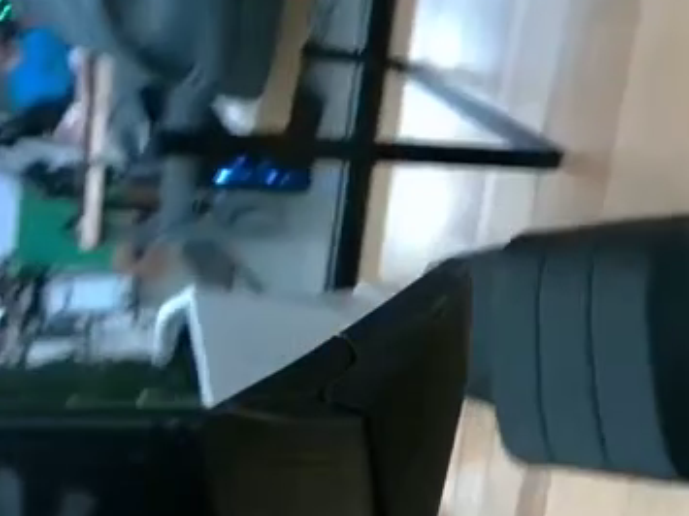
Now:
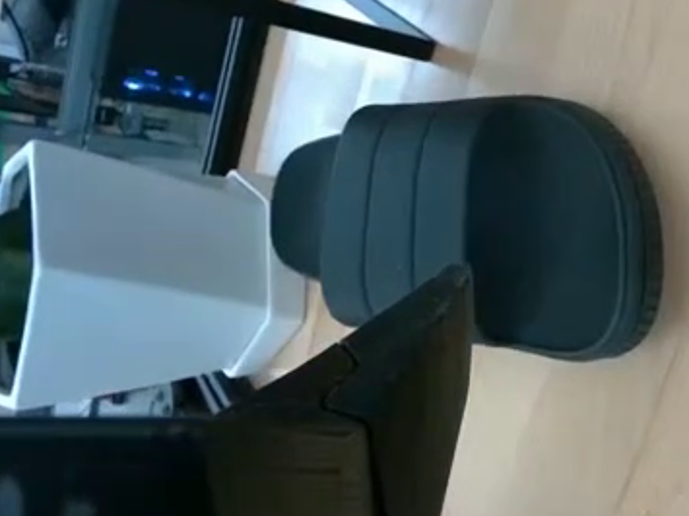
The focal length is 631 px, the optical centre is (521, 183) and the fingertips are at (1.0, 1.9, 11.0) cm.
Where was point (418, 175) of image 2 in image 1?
[591, 309]
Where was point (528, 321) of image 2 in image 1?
out of view
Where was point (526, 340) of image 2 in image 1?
out of view
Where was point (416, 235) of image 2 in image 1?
[597, 372]
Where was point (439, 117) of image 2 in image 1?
[604, 249]
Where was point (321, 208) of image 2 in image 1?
[486, 343]
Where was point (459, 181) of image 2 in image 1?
[639, 314]
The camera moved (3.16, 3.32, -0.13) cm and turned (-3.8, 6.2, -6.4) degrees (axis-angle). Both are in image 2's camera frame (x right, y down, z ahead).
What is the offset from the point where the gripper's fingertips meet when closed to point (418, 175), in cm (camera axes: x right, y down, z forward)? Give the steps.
Same point in image 1: (591, 309)
Lens distortion: small
Without the rotation = (591, 309) rotated by (3.8, -6.2, 6.4) degrees = (510, 269)
Disparity in y = 269 - 175 = 94 px
Pixels from centre = 269 - 183 = 86 px
Depth = (focal length × move down - pixels from centre × move ahead) / disparity = (631 × 3.32 - 86 × (-0.13)) / 94 = (2094.92 - (-11.18)) / 94 = 2106.1 / 94 = 22.4 cm
Right of the camera = (x - centre x) × depth / focal length = (418 - 521) × 22.4 / 631 = -3.7 cm
Down from the camera = (y - centre y) × depth / focal length = (175 - 183) × 22.4 / 631 = -0.3 cm
Offset = (right, down, depth) - fingertips = (-3.7, -0.3, 22.4) - (1.0, 1.9, 11.0) = (-4.7, -2.2, 11.4) cm
If I closed now, would that point be between the fingertips? no
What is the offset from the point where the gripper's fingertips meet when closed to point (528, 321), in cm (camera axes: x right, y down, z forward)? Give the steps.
Same point in image 1: out of view, so can't triangulate
Depth ≈ 20.0 cm
Right of the camera = (x - centre x) × depth / focal length = (528 - 521) × 20.0 / 631 = 0.2 cm
Down from the camera = (y - centre y) × depth / focal length = (321 - 183) × 20.0 / 631 = 4.4 cm
Offset = (right, down, depth) - fingertips = (0.2, 4.4, 20.0) - (1.0, 1.9, 11.0) = (-0.8, 2.5, 9.0) cm
If I closed now, would that point be between the fingertips? no
